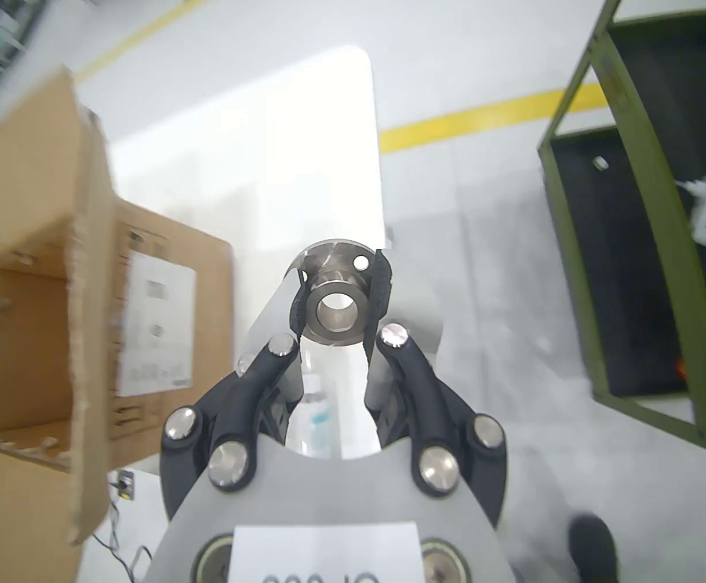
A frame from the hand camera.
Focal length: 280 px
The distance from the camera to point (332, 158) is 0.346 m.
From where the picture was taken, point (155, 156) is about 0.463 m away.
In camera coordinates, point (526, 105) has a depth of 0.855 m.
By my estimate, point (123, 263) is 0.236 m from the camera.
The camera's distance to point (161, 98) comes out to 1.432 m.
